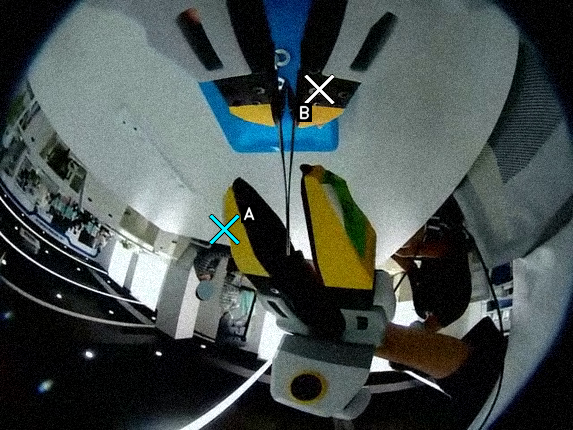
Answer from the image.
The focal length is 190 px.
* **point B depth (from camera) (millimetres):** 67
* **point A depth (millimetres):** 656
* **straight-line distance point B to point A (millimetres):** 644
